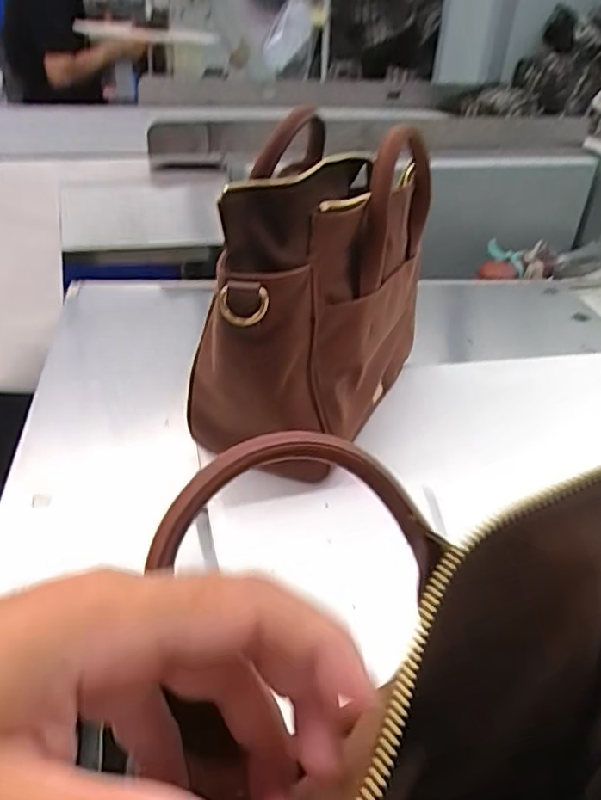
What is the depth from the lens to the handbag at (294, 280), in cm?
48.8
